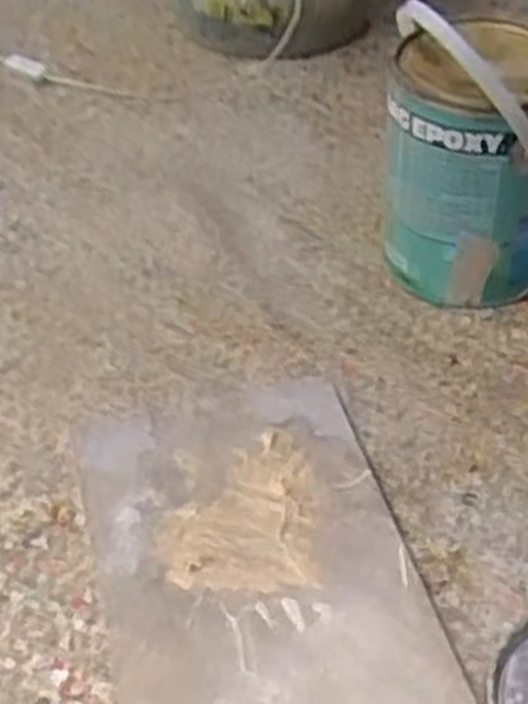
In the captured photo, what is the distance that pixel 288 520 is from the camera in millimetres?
705

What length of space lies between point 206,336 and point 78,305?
12.8cm

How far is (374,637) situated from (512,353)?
33.1 centimetres

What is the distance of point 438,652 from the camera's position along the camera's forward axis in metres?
0.62

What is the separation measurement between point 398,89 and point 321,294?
0.656 feet

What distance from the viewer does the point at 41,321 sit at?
925 millimetres

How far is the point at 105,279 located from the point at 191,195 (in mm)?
159

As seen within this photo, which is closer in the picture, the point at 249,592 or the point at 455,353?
the point at 249,592

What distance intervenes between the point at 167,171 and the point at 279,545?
1.786ft

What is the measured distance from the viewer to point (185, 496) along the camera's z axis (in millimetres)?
734

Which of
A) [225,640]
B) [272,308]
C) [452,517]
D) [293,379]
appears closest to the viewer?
[225,640]

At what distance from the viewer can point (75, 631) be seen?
66.5 centimetres

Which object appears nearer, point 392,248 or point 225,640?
point 225,640

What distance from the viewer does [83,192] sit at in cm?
109.0

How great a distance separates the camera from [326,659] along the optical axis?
24.26 inches

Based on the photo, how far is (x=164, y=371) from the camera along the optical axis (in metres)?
0.86

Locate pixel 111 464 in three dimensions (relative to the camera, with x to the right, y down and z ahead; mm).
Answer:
(-116, 88, 771)

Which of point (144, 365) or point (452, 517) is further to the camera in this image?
point (144, 365)

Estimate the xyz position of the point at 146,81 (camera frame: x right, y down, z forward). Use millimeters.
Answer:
(-137, -321, 1271)

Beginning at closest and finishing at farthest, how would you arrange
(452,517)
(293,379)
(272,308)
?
(452,517) → (293,379) → (272,308)

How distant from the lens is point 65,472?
2.538 ft

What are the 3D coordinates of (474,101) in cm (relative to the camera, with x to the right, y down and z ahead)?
(16.6, -19.4, 78.5)

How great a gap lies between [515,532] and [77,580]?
0.32 meters
